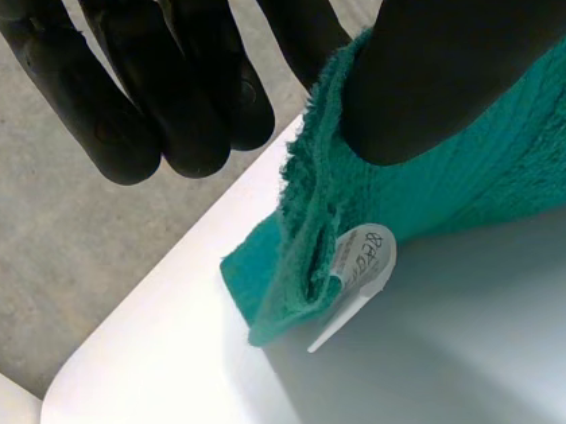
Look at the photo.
**Compute the depth of the spot at (51, 347) in camera coordinates.
(a) 1223 millimeters
(b) 585 millimeters**
b

**Compute the norm of the vector from the spot at (58, 350) to the spot at (131, 302).
(a) 32 millimeters
(b) 104 millimeters
(c) 58 millimeters
(d) 18 millimeters**
b

**What's the z-distance of the spot at (252, 221) from the camera?
(a) 499 millimeters
(b) 251 millimeters
(c) 994 millimeters
(d) 1980 millimeters**
a

